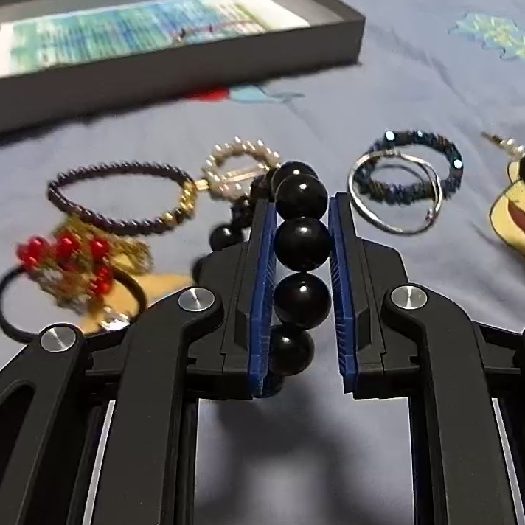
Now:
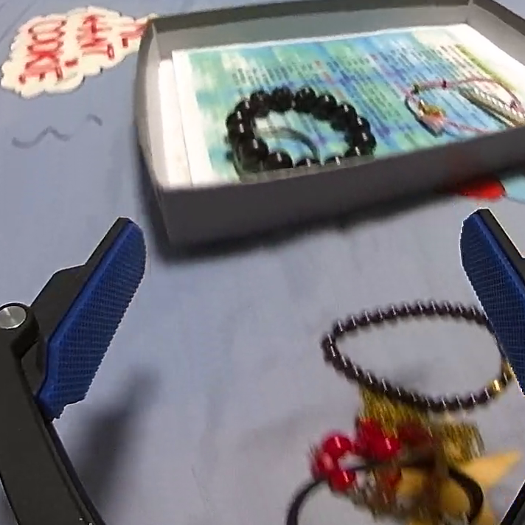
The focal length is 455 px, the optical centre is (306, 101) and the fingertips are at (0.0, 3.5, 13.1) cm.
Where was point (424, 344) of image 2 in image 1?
[123, 190]
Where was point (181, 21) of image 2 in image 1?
out of view
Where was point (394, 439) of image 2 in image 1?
[79, 248]
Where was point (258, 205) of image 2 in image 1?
[20, 97]
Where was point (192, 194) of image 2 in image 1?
out of view
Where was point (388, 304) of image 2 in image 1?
[100, 163]
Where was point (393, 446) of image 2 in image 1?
[77, 251]
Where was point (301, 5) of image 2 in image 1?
out of view
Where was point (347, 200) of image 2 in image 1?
[92, 101]
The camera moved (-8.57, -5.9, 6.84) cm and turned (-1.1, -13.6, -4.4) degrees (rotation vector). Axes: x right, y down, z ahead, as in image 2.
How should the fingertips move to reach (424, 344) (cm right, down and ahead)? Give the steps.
In image 1: (123, 190)
Lens distortion: too large to triangulate
Estimated depth ≈ 15.1 cm
Right of the camera ≈ 4.5 cm
Down from the camera ≈ 9.2 cm
Offset = (right, down, depth) - fingertips = (4.5, 9.2, 15.1) - (0.0, 3.5, 13.1) = (4.5, 5.7, 2.0) cm
If I closed now, would that point be between the fingertips? no
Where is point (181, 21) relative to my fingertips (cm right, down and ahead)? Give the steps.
In image 1: out of view, so can't triangulate
Estimated depth ≈ 32.9 cm
Right of the camera ≈ -9.3 cm
Down from the camera ≈ -6.0 cm
Offset = (right, down, depth) - fingertips = (-9.3, -6.0, 32.9) - (0.0, 3.5, 13.1) = (-9.3, -9.5, 19.8) cm
If I closed now, would that point be between the fingertips? no
